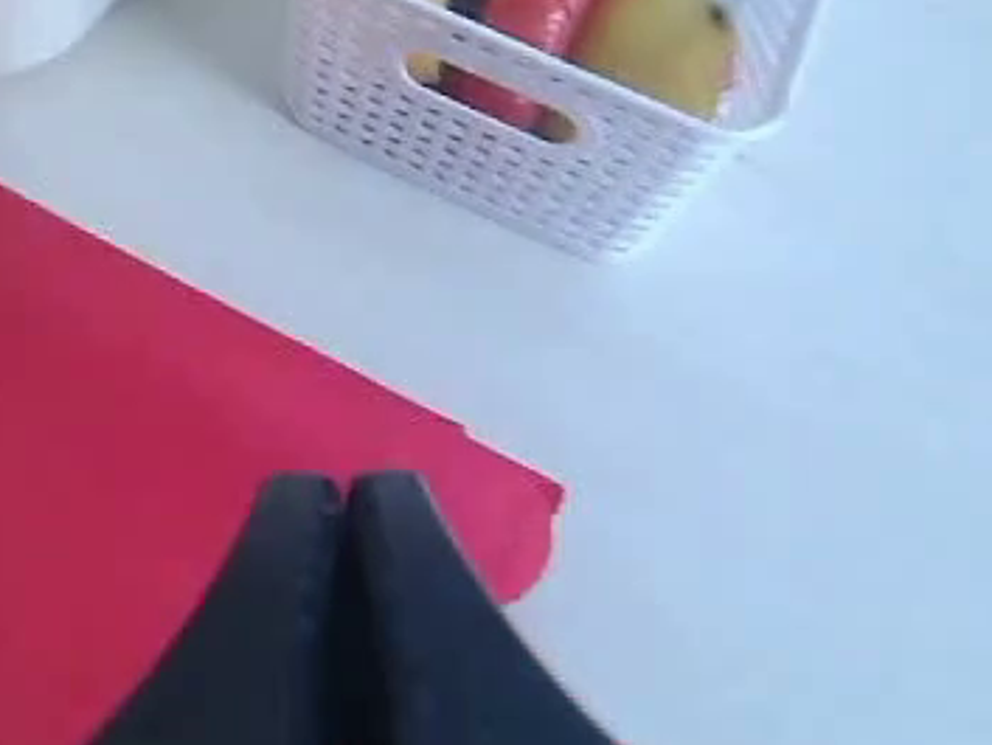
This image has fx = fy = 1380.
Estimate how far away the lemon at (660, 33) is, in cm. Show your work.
Physical size ~ 4.3 cm
Opposite edges: (598, 6), (731, 65)
Size in pixels = sqrt((731 - 598)**2 + (65 - 6)**2) = 145 px
Depth = focal length * physical size / size in pixels = 1380 * 4.3 / 145 = 40.9 cm
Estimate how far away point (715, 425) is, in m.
0.413
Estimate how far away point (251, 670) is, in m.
0.084
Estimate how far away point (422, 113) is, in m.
0.410
